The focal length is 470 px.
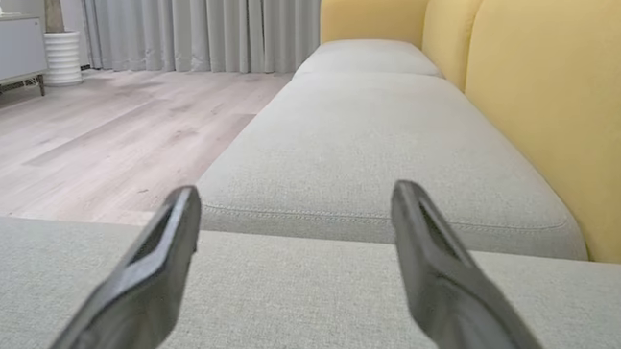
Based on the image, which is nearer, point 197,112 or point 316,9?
point 197,112

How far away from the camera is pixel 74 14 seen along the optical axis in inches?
142.65

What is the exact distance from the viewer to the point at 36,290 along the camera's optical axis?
1.236 ft

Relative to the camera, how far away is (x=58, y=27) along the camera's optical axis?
3136mm

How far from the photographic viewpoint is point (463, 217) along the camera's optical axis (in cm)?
62.6

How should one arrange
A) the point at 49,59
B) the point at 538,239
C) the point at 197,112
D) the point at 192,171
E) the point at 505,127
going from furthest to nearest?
the point at 49,59 → the point at 197,112 → the point at 192,171 → the point at 505,127 → the point at 538,239

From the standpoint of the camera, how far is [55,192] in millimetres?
1519

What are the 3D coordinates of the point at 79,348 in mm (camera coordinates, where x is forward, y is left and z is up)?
(68, 34, -25)

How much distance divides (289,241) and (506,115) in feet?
2.530

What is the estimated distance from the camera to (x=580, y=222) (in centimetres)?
67.0

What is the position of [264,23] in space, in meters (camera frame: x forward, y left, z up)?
(3.651, 0.360, 1.177)

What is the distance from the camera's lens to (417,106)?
1078 millimetres

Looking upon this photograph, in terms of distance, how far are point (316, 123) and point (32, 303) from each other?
64.0 cm

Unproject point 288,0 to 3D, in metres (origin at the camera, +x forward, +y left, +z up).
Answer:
(3.574, 0.170, 1.327)

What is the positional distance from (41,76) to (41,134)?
3.365 feet

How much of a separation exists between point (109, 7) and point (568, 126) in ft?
12.470

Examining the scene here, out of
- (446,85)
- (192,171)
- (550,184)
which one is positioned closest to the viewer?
(550,184)

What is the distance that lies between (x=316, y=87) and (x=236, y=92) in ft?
5.885

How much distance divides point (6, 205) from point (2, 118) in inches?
50.08

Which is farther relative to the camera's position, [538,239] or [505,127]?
[505,127]

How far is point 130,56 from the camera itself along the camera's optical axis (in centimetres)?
383.1

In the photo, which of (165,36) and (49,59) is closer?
(49,59)

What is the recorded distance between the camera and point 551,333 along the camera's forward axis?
34.2 centimetres
